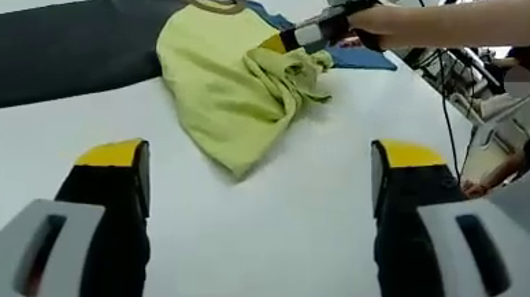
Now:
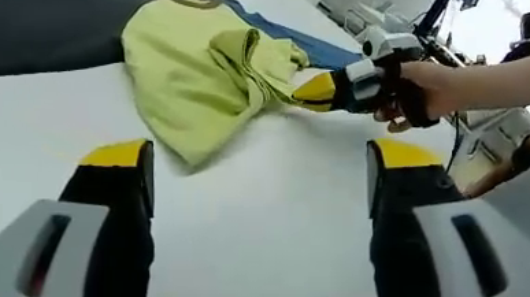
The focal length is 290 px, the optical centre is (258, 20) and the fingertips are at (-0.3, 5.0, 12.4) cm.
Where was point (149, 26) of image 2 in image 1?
[183, 38]
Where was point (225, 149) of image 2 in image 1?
[267, 158]
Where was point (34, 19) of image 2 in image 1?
[66, 39]
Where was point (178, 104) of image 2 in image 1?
[219, 116]
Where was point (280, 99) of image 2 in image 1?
[309, 102]
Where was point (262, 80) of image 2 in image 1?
[292, 85]
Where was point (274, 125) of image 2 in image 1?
[308, 130]
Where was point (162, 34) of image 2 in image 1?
[196, 46]
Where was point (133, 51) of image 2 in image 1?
[170, 65]
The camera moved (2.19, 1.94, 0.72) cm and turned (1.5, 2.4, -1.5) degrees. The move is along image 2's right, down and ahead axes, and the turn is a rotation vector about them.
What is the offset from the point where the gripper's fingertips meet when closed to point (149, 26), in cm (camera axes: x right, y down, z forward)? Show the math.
Match in image 1: (183, 38)
Lens distortion: too large to triangulate
Depth by eye ~ 32.4 cm
Right of the camera ~ -12.7 cm
Down from the camera ~ 0.7 cm
From the fingertips = (right, down, depth) - fingertips = (-12.7, 0.7, 32.4) - (-0.3, 5.0, 12.4) = (-12.4, -4.3, 20.0) cm
Between the fingers? no
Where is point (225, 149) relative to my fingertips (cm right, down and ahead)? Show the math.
Match in image 1: (267, 158)
Lens distortion: too large to triangulate
Depth by eye ~ 22.7 cm
Right of the camera ~ -2.7 cm
Down from the camera ~ 10.9 cm
From the fingertips = (right, down, depth) - fingertips = (-2.7, 10.9, 22.7) - (-0.3, 5.0, 12.4) = (-2.4, 5.9, 10.3) cm
Between the fingers? no
